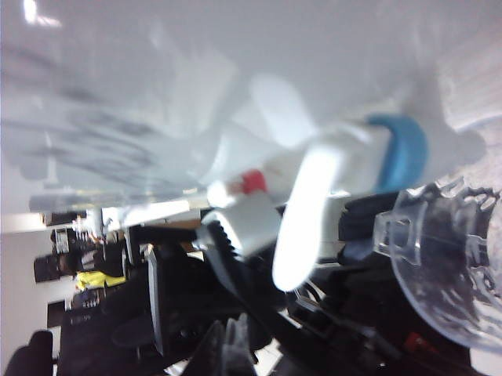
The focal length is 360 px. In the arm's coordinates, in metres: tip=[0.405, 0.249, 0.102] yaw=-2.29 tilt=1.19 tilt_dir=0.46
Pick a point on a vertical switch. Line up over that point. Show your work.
Vertical switch: at (303, 219)
Where the gripper would land: (322, 303)
Offset right in the picture ≈ -0.009 m
Offset up in the picture ≈ 0.024 m
Picture right, in the arm's axes = (cos(yaw), sin(yaw)) = (cos(-2.29), sin(-2.29)) = (-0.659, -0.752)
Picture up, in the arm's axes = (-sin(yaw), cos(yaw)) = (0.752, -0.659)
Move = offset right · picture right + offset up · picture up = -0.009 · (-0.659, -0.752) + 0.024 · (0.752, -0.659) = (0.024, -0.009) m
New position = tip + move = (0.405, 0.249) + (0.024, -0.009) = (0.429, 0.240) m
Distance to move = √(0.024² + (-0.009)²) = 0.026 m
Already lined up (within 0.02 m)? 0.026 ≥ 0.02, so no
